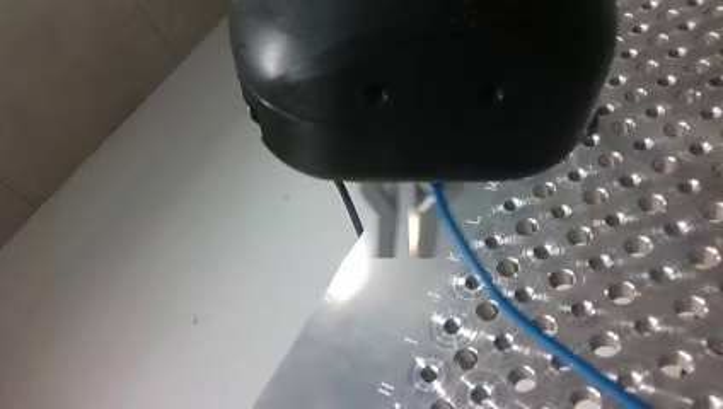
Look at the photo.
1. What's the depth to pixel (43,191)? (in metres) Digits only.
1.962
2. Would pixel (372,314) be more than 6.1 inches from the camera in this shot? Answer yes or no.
yes
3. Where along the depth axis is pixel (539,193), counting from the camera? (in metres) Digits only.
0.218
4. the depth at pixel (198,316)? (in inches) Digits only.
49.4
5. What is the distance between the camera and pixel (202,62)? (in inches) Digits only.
90.4
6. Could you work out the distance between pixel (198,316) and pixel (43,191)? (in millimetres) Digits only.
1130
